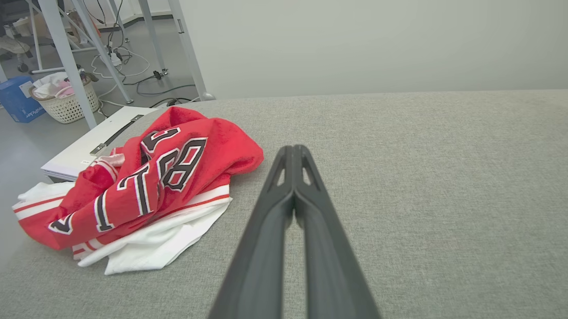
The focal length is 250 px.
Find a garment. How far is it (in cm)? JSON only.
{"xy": [163, 176], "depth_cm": 23.0}
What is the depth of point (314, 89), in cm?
69.9
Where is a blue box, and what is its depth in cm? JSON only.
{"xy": [24, 109], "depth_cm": 120.3}
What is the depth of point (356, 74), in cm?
65.5
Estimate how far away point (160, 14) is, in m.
2.699
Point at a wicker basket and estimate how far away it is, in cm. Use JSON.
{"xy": [63, 108], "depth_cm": 112.9}
